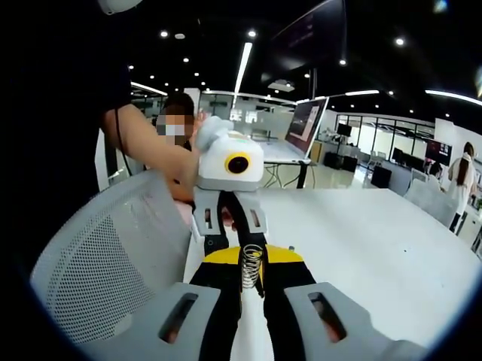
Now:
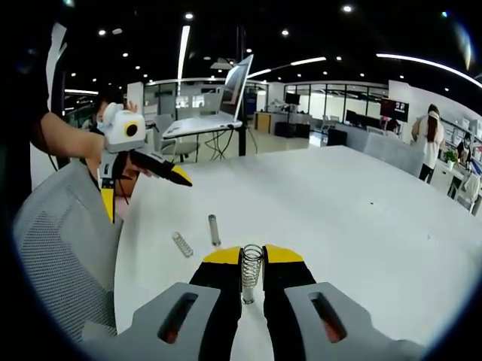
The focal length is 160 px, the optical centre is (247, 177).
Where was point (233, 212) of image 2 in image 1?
[298, 242]
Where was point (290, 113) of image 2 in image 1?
[340, 144]
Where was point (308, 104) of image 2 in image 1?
[358, 136]
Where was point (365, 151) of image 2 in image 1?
[406, 196]
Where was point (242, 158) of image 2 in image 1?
[302, 191]
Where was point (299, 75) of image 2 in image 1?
[352, 106]
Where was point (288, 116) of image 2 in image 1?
[337, 147]
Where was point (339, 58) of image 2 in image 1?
[391, 92]
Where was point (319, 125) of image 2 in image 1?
[366, 160]
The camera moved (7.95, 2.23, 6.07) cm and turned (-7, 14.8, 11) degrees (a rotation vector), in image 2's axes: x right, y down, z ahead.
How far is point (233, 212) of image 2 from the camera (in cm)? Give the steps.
In image 1: (298, 242)
Lens distortion: too large to triangulate
Depth ≈ 33.0 cm
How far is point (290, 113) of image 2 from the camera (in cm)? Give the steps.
In image 1: (340, 144)
Lens distortion: too large to triangulate
Depth ≈ 496.1 cm
